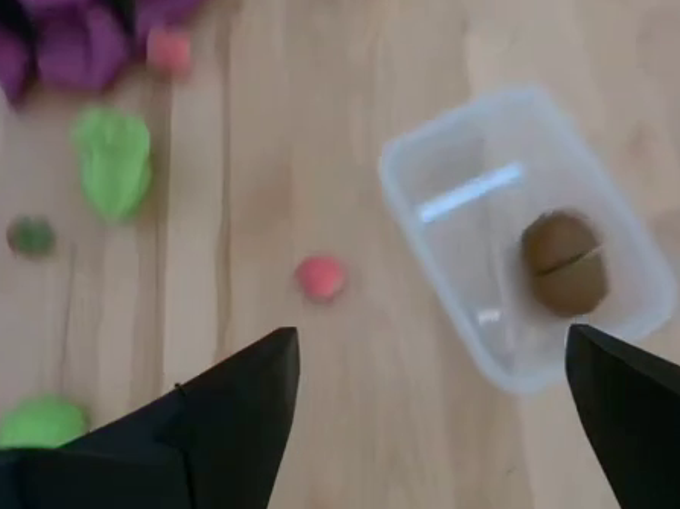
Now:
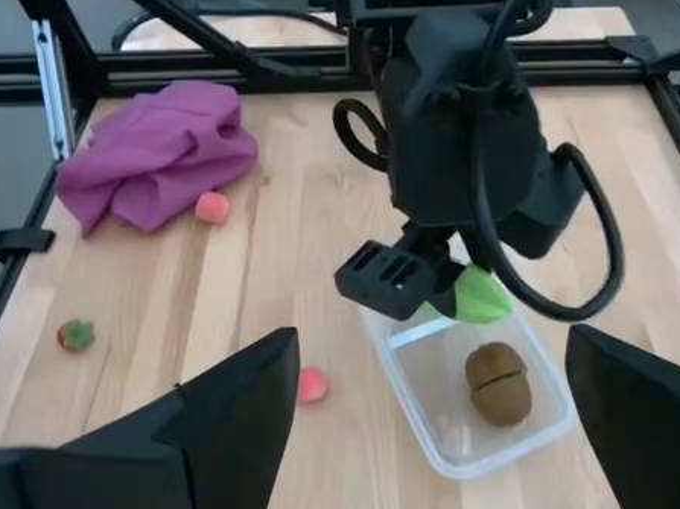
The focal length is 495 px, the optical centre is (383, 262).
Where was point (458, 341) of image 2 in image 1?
[510, 207]
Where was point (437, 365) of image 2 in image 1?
[483, 240]
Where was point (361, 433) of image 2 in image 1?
[392, 332]
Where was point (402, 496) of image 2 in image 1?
[447, 402]
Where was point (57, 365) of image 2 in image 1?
[16, 275]
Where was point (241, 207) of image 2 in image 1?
[209, 47]
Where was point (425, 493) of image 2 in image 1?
[475, 397]
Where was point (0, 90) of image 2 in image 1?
out of view
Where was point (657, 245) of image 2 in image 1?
out of view
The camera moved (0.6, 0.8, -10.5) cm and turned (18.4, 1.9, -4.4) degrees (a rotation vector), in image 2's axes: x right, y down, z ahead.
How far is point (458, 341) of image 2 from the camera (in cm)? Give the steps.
In image 1: (510, 207)
Lens distortion: small
Corrected for the turn = (510, 207) rotated by (-18.4, -1.9, 4.4) degrees = (492, 377)
Shift in y = 377 - 341 = 36 px
Pixels from centre = 377 - 262 = 115 px
Depth = (focal length * move down - pixels from centre * move ahead) / shift = (495 * 0.8 - 115 * (-10.5)) / 36 = (396 - (-1207.5)) / 36 = 1603.5 / 36 = 44.5 cm
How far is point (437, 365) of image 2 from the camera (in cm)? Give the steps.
In image 1: (483, 240)
Lens distortion: small
Corrected for the turn = (483, 240) rotated by (-18.4, -1.9, 4.4) degrees = (465, 410)
Shift in y = 410 - 365 = 45 px
Pixels from centre = 410 - 262 = 148 px
Depth = (focal length * move down - pixels from centre * move ahead) / shift = (495 * 0.8 - 148 * (-10.5)) / 45 = (396 - (-1554)) / 45 = 1950 / 45 = 43.3 cm
